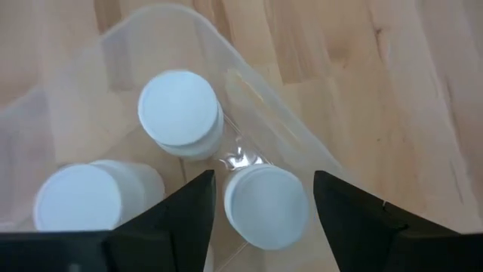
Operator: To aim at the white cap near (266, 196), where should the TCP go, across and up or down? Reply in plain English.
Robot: Jog 0.000 m to the left and 0.005 m down.
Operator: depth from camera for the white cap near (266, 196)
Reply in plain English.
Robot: 0.107 m from the camera.
